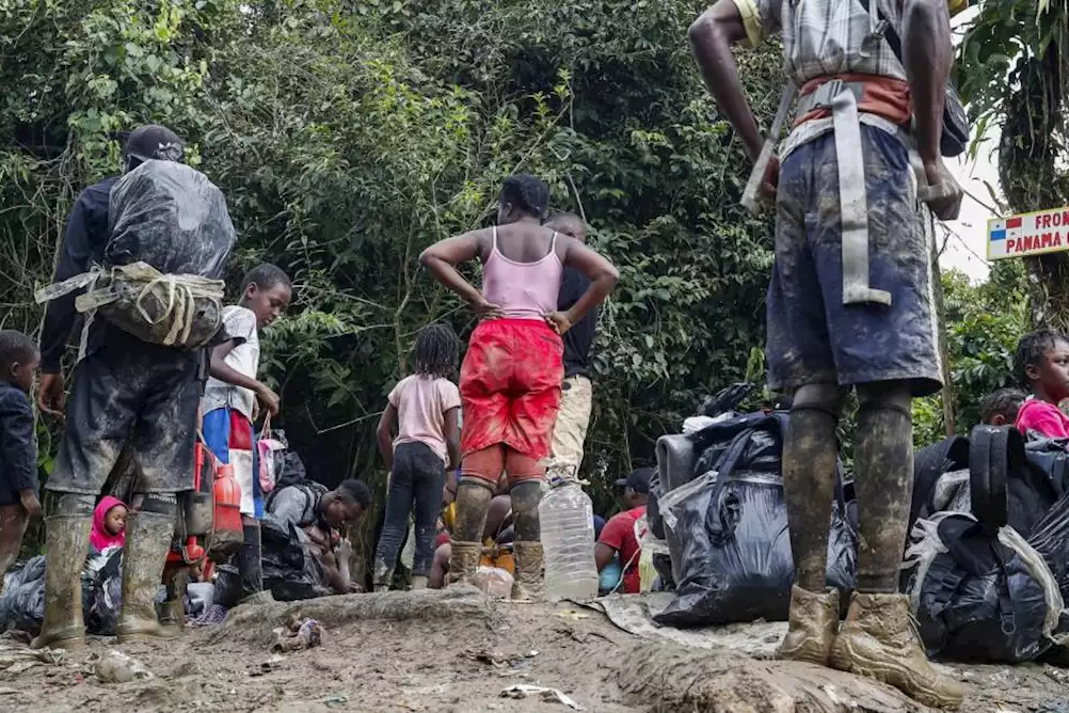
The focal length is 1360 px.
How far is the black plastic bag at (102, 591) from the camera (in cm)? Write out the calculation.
Edges: (103, 550), (100, 634)
True span: about 36.2 cm
Span in pixels = sqrt((103 - 100)^2 + (634 - 550)^2) = 84 px
Distance from the camera = focal length * true span / span in pixels = 1360 * 36.2 / 84 = 586.1 cm
